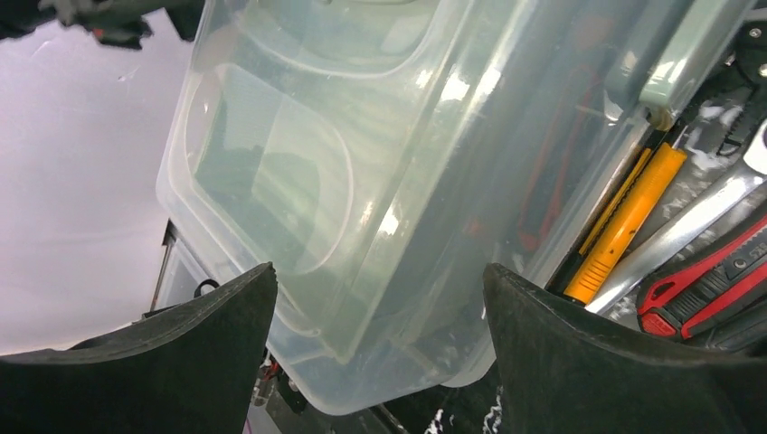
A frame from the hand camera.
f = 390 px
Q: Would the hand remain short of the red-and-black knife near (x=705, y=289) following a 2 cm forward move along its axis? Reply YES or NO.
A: YES
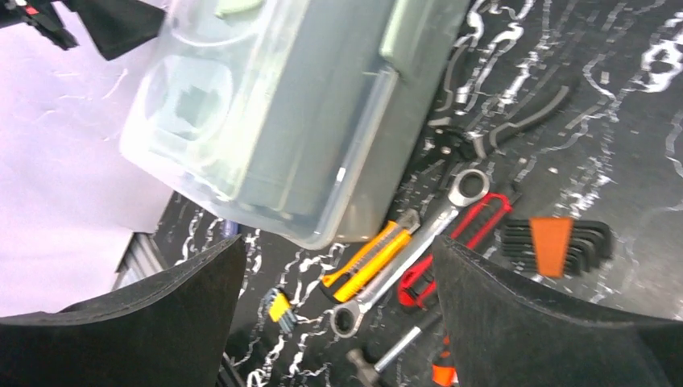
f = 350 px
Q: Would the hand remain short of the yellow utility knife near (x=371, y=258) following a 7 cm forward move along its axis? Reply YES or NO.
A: YES
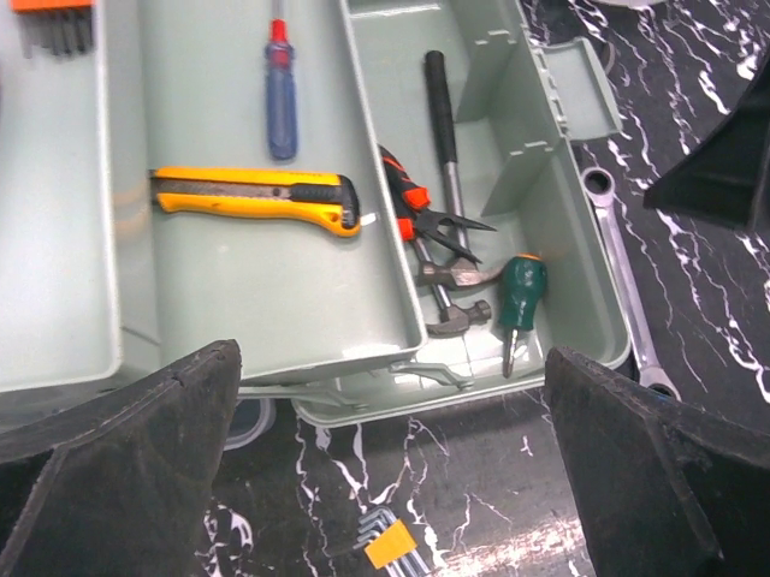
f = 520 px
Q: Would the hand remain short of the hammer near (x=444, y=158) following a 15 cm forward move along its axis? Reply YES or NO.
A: YES
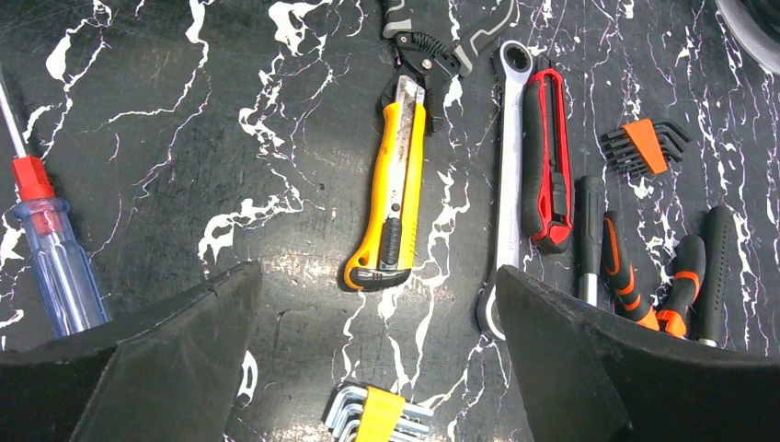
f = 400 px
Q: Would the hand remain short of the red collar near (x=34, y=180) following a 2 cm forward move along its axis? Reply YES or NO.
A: YES
